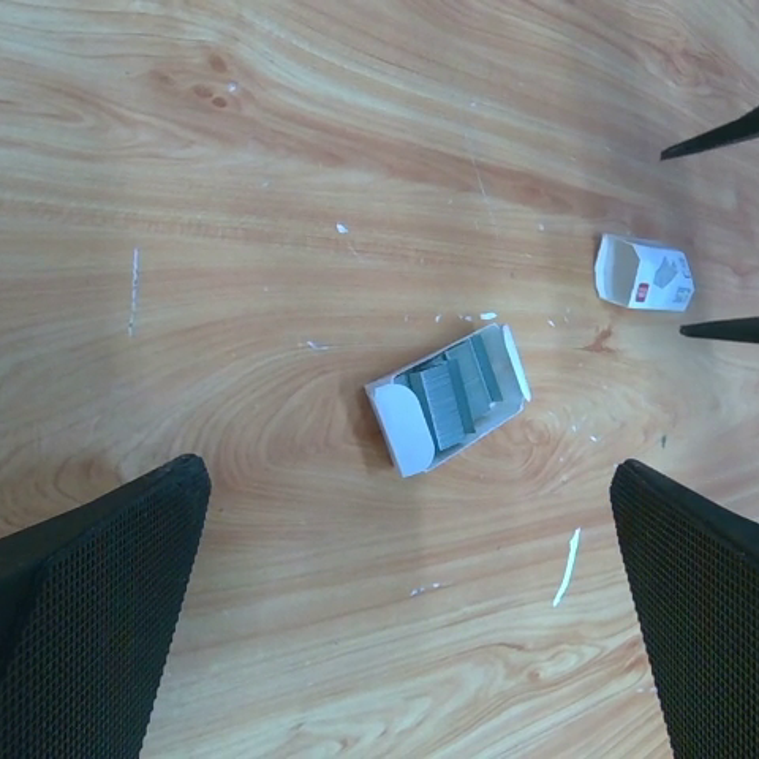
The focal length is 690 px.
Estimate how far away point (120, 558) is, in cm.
10.5
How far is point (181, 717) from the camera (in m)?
0.170
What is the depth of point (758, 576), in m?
0.086
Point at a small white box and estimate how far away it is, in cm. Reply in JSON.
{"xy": [415, 422], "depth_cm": 20.6}
